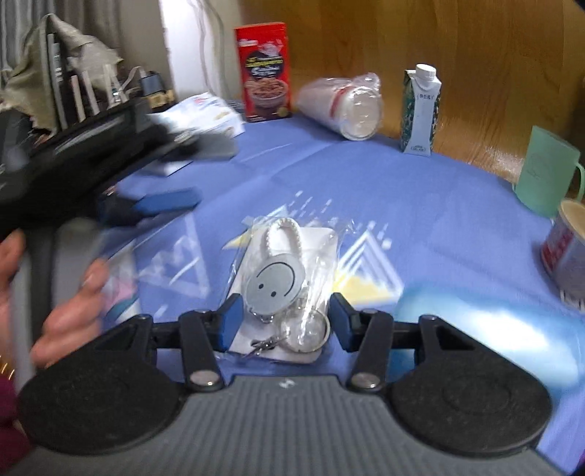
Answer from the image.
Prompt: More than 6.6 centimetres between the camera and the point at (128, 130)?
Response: Yep

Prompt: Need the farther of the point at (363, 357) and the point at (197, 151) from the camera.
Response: point at (197, 151)

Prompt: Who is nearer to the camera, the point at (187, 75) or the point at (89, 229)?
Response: point at (89, 229)

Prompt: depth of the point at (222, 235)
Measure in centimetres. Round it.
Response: 23

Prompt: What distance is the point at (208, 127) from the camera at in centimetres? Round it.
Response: 36

